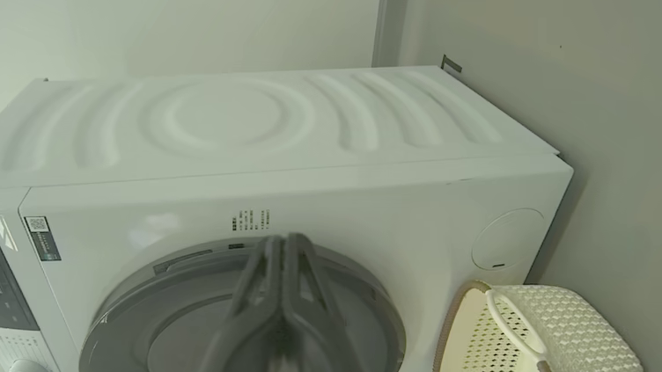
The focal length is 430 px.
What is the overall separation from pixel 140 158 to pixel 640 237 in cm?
58.8

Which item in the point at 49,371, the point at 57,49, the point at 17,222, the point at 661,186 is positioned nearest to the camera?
the point at 17,222

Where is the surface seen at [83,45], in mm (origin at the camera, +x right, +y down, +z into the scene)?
(-557, -318, 920)

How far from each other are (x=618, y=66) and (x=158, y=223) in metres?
0.566

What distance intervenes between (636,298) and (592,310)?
6.3 cm

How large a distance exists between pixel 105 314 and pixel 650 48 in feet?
2.270

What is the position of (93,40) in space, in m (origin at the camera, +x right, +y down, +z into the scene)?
(-0.533, -0.327, 0.922)

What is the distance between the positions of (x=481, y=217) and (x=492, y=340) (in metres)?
0.249

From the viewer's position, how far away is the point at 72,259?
47.2 centimetres

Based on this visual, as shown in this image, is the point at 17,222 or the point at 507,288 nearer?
the point at 17,222

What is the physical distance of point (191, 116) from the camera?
24.05 inches

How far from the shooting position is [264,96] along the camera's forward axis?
2.272 feet

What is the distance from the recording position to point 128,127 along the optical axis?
56.8 cm

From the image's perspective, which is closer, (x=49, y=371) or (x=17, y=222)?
(x=17, y=222)

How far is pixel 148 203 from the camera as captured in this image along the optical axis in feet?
1.487

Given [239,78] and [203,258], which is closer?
[203,258]

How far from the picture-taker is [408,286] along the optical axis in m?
0.619

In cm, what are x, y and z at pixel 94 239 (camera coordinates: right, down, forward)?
(-26.7, 6.1, 46.3)

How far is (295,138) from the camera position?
1.931 feet

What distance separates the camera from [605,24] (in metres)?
0.555

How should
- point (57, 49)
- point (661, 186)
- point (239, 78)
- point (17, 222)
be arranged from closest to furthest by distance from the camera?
1. point (17, 222)
2. point (661, 186)
3. point (239, 78)
4. point (57, 49)

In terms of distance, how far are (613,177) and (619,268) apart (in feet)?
0.361

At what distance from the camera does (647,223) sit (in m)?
0.507
